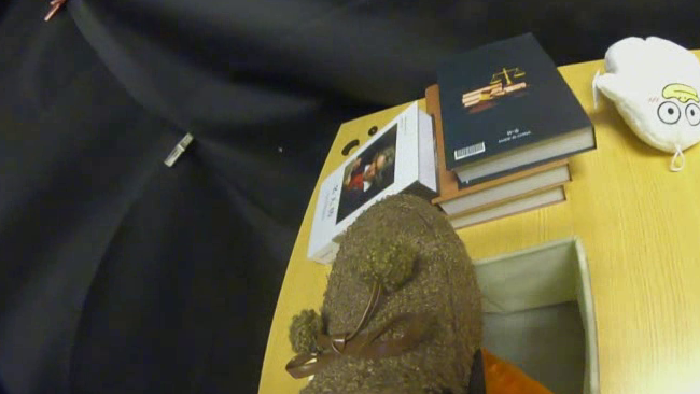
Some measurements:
Q: Tell me the distance from the viewpoint to the spot at (290, 391). Measure in m. Use a full sentence.
A: The camera is separated from the spot at (290, 391) by 0.468 m.
Q: Is the white book at (373, 173) nearer than 0.39 m to the camera or not?
A: nope
Q: Would you say the spot at (400, 78) or the white plush toy at (663, 98) is farther from the camera? Use a full sentence.
A: Of the spot at (400, 78) and the white plush toy at (663, 98), the one sitting further away is the spot at (400, 78).
Q: what is distance between the spot at (343, 152) and the white book at (373, 173)
Measure in m. Reply in plain English.
A: Straight-line distance, the spot at (343, 152) to the white book at (373, 173): 0.310 m.
Q: So how far is the white plush toy at (663, 98) from the spot at (602, 69), in m? Use a full sentence.
A: distance from the white plush toy at (663, 98) to the spot at (602, 69) is roughly 0.279 m
